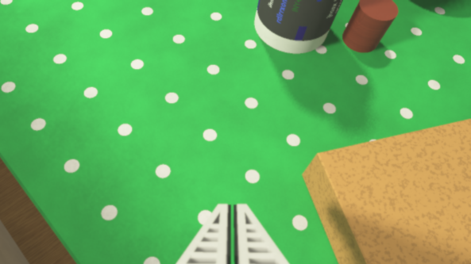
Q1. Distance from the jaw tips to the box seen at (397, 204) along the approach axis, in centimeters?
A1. 5.5 centimeters

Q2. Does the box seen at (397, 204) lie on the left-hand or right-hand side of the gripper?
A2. right

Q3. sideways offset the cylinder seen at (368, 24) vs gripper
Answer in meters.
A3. right by 0.111 meters

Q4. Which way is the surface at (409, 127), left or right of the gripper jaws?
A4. right

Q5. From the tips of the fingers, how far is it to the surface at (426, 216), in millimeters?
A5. 129 millimeters

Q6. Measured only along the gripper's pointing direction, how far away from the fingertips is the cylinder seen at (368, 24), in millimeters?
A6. 174 millimeters

